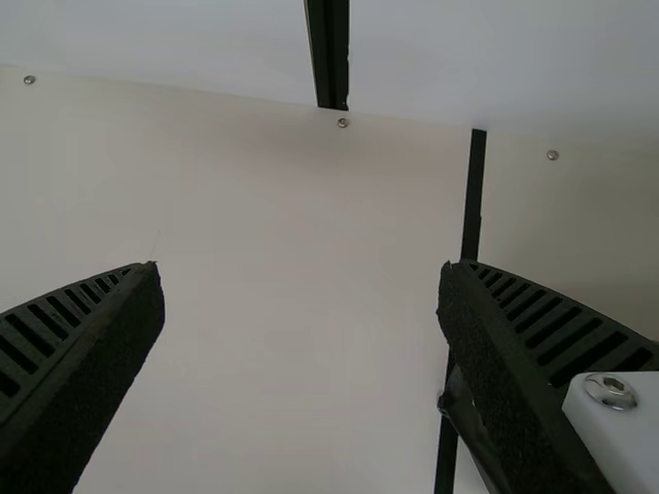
The bag located at 472,436 is how far from the camera?
A. 0.641 metres
B. 0.108 metres
C. 0.354 metres
D. 0.196 metres
Answer:
C
Of the spot at 627,61 and the spot at 396,151, which one is farther from the camera?
A. the spot at 396,151
B. the spot at 627,61
Answer:
A
Can you measure the spot at 627,61 to the bag located at 472,436?
A. 0.366 metres
B. 0.757 metres
Answer:
A
Tell me the distance from the viewpoint to the spot at 262,416.
A. 0.409 metres
B. 0.596 metres
Answer:
A
Report the depth value at the spot at 353,224.
A. 0.225 metres
B. 0.109 metres
C. 0.467 metres
D. 0.052 metres
Answer:
C
Straight-line distance, the spot at 396,151 to the spot at 179,479?
A. 0.426 metres
B. 0.252 metres
Answer:
A
